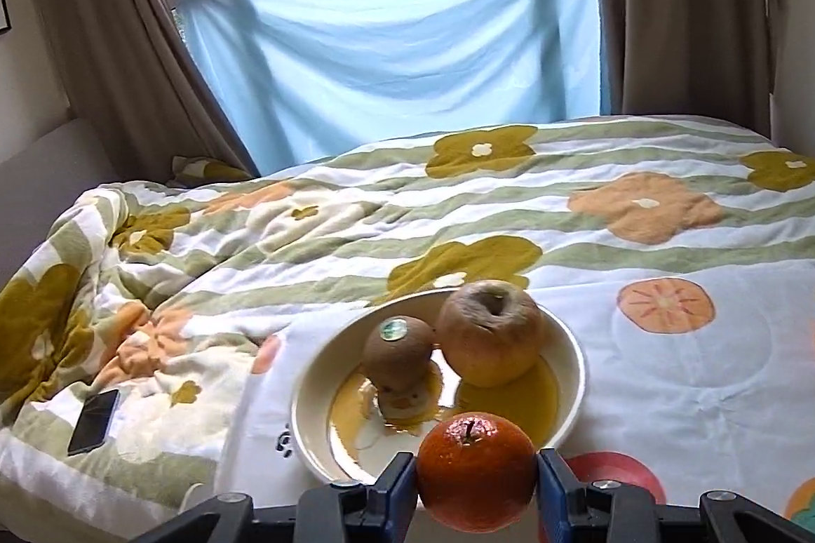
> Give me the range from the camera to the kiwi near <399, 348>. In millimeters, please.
363
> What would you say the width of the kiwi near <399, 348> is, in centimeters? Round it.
5
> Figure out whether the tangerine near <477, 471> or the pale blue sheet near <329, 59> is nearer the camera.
tangerine
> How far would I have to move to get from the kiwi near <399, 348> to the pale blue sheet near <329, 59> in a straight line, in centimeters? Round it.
147
